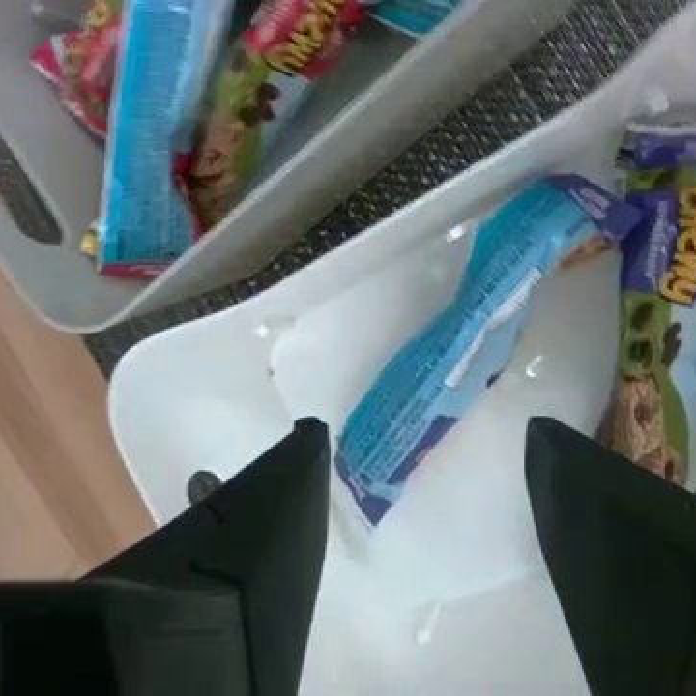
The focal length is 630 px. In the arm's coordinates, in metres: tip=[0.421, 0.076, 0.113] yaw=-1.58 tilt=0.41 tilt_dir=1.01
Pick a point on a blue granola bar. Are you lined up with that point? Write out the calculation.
Blue granola bar: pixel (484, 331)
Going straight down, the gripper lands at: (529, 353)
Gap right in the image ≈ -0.010 m
Gap up in the image ≈ 0.011 m
Image right, in the arm's axes = (cos(yaw), sin(yaw)) = (cos(-1.58), sin(-1.58)) = (-0.009, -1.000)
Image up, in the arm's axes = (-sin(yaw), cos(yaw)) = (1.000, -0.009)
Move = gap right × image right + gap up × image up = -0.010 × (-0.009, -1.000) + 0.011 × (1.000, -0.009) = (0.011, 0.010) m
New position = tip + move = (0.421, 0.076) + (0.011, 0.010) = (0.432, 0.086) m
Length of the move = √(0.011² + 0.010²) = 0.015 m
Lined up (within 0.02 m)? 0.015 < 0.02, so yes
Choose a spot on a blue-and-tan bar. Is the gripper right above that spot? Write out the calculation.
Blue-and-tan bar: pixel (447, 360)
Going straight down, the gripper lands at: (529, 353)
Gap right in the image ≈ -0.021 m
Gap up in the image ≈ 0.001 m
Image right, in the arm's axes = (cos(yaw), sin(yaw)) = (cos(-1.58), sin(-1.58)) = (-0.009, -1.000)
Image up, in the arm's axes = (-sin(yaw), cos(yaw)) = (1.000, -0.009)
Move = gap right × image right + gap up × image up = -0.021 × (-0.009, -1.000) + 0.001 × (1.000, -0.009) = (0.001, 0.021) m
New position = tip + move = (0.421, 0.076) + (0.001, 0.021) = (0.422, 0.097) m
Length of the move = √(0.001² + 0.021²) = 0.021 m
Lined up (within 0.02 m)? 0.021 ≥ 0.02, so no
